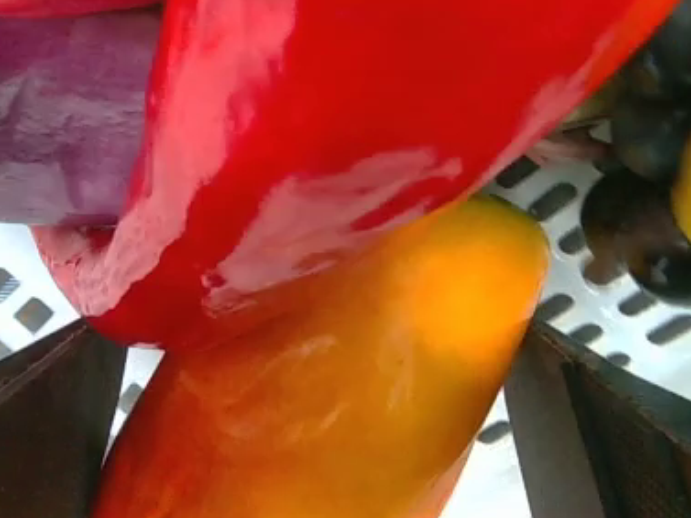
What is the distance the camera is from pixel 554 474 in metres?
0.12

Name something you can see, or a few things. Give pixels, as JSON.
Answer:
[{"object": "red pepper", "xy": [376, 44]}]

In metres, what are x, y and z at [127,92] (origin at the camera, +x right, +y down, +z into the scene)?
(-0.033, -0.025, 0.106)

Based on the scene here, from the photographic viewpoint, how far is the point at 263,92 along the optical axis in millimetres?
61

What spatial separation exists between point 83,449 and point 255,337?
0.04 m

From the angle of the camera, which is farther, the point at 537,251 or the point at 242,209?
the point at 537,251

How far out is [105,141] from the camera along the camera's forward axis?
109mm

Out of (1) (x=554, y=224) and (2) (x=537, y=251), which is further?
(1) (x=554, y=224)

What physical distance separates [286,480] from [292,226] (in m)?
0.05

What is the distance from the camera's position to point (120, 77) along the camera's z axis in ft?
0.35

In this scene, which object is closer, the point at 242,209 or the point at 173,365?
the point at 242,209

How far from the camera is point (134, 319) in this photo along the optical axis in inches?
4.06

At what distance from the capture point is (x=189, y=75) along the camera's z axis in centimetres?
6.6

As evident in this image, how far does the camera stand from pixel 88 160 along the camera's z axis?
111 mm

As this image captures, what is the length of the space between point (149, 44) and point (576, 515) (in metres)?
0.09

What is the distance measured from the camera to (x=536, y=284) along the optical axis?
12.3cm

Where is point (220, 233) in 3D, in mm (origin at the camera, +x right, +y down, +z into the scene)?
(-14, -3, 79)
